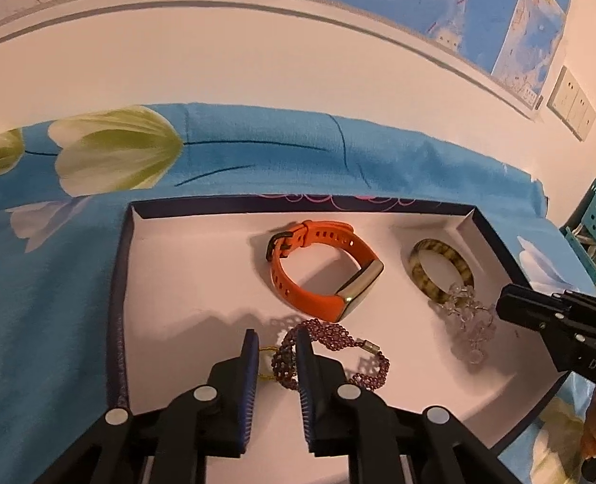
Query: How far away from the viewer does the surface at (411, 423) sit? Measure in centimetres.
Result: approximately 6.8 centimetres
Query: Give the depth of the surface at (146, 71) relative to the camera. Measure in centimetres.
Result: approximately 18.7 centimetres
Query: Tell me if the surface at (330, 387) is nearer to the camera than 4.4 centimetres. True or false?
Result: false
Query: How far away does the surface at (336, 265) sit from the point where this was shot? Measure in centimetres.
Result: approximately 19.1 centimetres
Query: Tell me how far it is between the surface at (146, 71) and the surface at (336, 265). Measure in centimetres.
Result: approximately 21.5 centimetres
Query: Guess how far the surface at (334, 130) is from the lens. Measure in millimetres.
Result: approximately 262 millimetres
